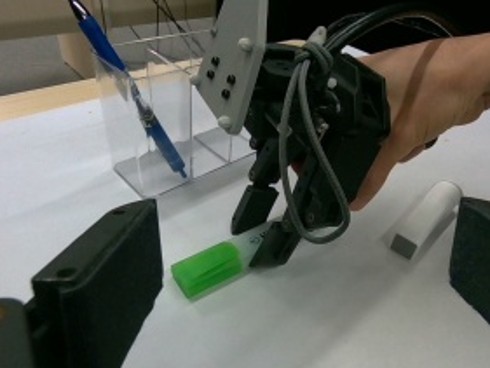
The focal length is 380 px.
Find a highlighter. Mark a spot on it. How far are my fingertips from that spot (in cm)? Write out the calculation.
Where the fingertips would meet: at (309, 217), depth ~ 11.4 cm
Highlighter: at (208, 267), depth ~ 23.8 cm
Forward = object depth - fingertip depth = 23.8 - 11.4 = 12.4 cm
Right of the fingertips ~ -5.3 cm
Down from the fingertips ~ 4.0 cm
Straight-line distance = sqrt(forward**2 + right**2 + down**2) = sqrt(12.4**2 + (-5.3)**2 + 4.0**2) = 14.1 cm
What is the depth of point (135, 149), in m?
0.271
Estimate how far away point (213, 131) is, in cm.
30.6
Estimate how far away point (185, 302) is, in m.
0.231
